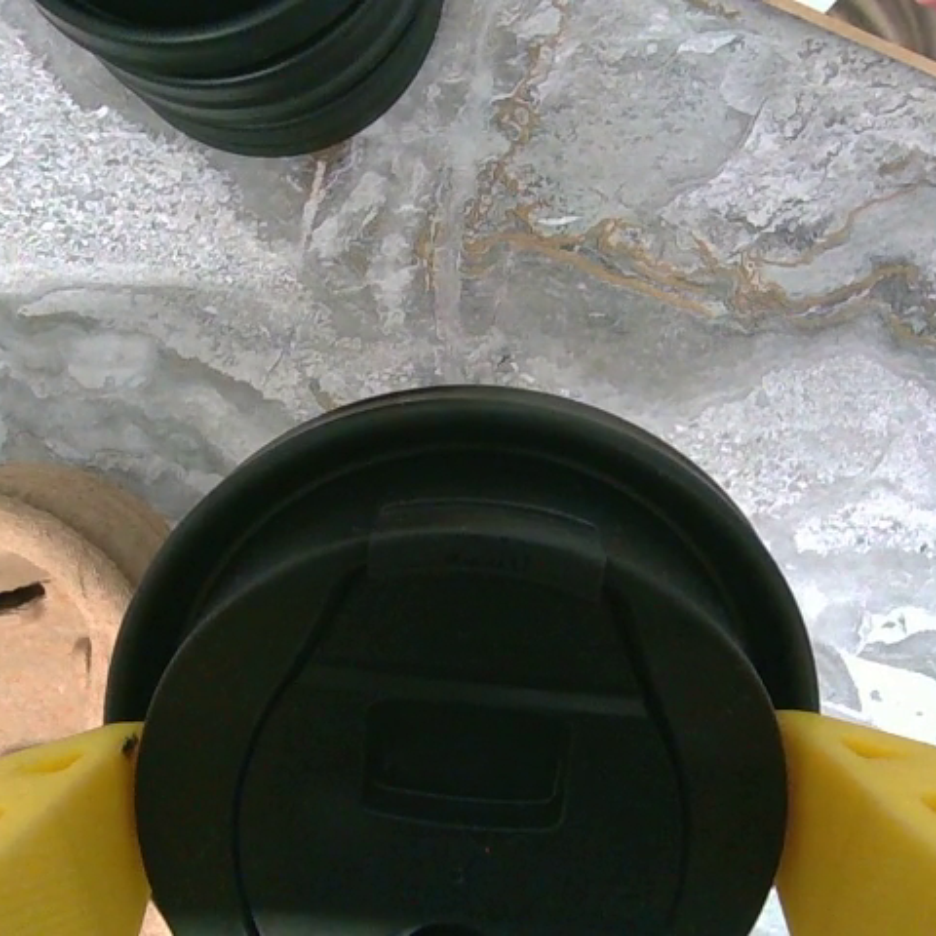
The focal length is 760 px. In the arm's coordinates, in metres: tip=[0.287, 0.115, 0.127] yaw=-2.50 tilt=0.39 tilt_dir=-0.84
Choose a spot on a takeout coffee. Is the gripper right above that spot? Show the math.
Takeout coffee: at (461, 704)
Going straight down, the gripper lands at: (461, 757)
Error right in the picture ≈ 0.000 m
Error up in the picture ≈ 0.012 m
Picture right, in the arm's axes = (cos(yaw), sin(yaw)) = (cos(-2.50), sin(-2.50)) = (-0.801, -0.598)
Picture up, in the arm's axes = (-sin(yaw), cos(yaw)) = (0.598, -0.801)
Move = error right * picture right + error up * picture up = 0.000 * (-0.801, -0.598) + 0.012 * (0.598, -0.801) = (0.007, -0.010) m
New position = tip + move = (0.287, 0.115) + (0.007, -0.010) = (0.294, 0.105) m
Distance to move = sqrt(0.007^2 + (-0.010)^2) = 0.012 m
Lined up (within 0.02 m)? 0.012 < 0.02, so yes
